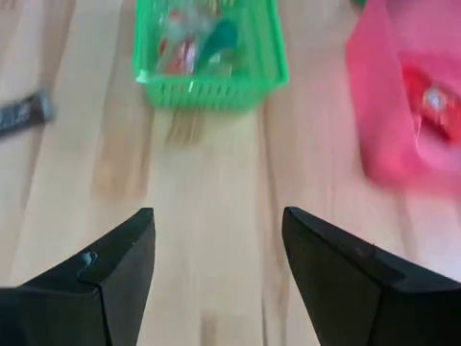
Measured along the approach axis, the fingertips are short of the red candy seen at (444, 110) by 18.9 centimetres.
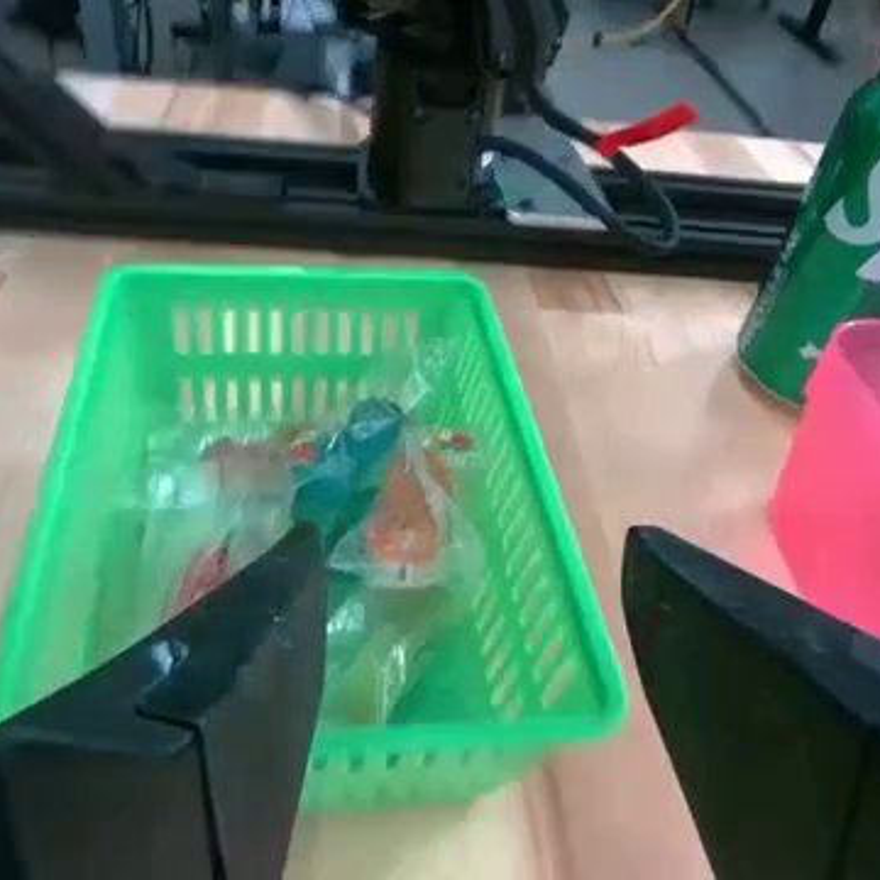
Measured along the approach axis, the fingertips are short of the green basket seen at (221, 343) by 14.3 centimetres.
